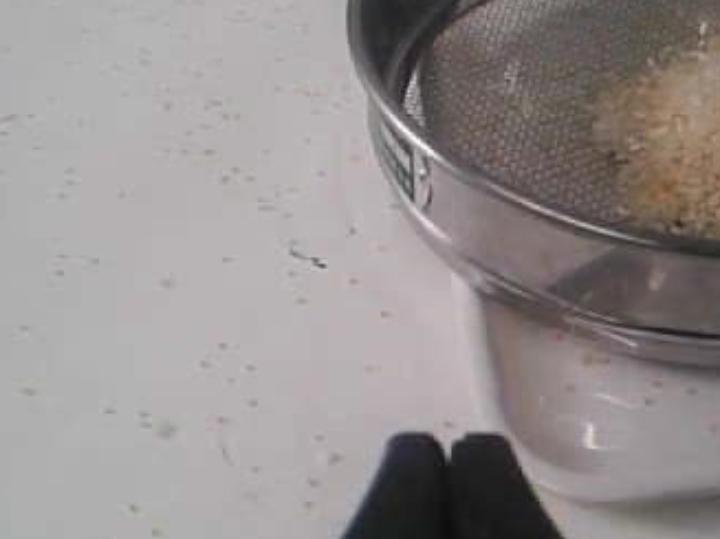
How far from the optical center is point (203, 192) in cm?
35.4

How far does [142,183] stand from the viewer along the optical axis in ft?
1.183

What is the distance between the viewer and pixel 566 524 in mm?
261

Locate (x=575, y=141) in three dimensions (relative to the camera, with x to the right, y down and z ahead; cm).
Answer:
(6.8, -4.0, 33.5)

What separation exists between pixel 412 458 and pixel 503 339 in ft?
0.623

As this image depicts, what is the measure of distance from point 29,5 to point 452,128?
199 mm

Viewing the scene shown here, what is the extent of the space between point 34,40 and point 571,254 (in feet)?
0.846

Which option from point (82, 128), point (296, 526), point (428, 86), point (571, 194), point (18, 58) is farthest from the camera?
point (18, 58)

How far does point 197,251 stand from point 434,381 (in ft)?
0.295

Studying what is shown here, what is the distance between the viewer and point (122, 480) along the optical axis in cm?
28.1

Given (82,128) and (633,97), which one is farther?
(82,128)

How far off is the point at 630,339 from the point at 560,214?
4.5 cm

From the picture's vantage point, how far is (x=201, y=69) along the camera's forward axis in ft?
1.316

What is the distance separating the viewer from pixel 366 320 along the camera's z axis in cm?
30.8

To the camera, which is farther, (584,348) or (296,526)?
(584,348)

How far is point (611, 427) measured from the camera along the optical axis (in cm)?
27.6

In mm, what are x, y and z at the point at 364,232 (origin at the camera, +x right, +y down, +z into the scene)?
(1, -12, 332)

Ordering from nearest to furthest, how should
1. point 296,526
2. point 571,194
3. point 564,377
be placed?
point 296,526 → point 564,377 → point 571,194

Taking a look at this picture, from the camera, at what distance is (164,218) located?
0.347 m

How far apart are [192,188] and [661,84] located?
0.154 meters

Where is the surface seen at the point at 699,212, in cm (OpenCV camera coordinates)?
(9.3, -1.6, 29.3)

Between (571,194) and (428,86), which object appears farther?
(428,86)

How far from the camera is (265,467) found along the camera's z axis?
0.278m
